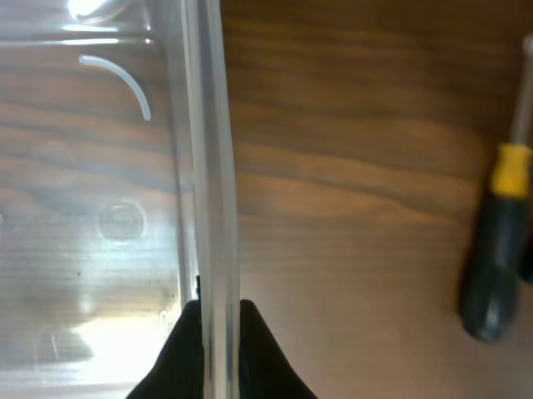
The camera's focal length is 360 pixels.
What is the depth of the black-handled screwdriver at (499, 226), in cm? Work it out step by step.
True size ≈ 15.0 cm
Endpoints: (482, 340), (529, 35)
Apparent size = sqrt((529 - 482)^2 + (340 - 35)^2) = 309 px
Distance = focal length * true size / apparent size = 360 * 15.0 / 309 = 17.5 cm
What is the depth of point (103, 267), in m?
0.172
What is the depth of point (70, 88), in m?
0.155
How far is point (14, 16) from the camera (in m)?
0.147
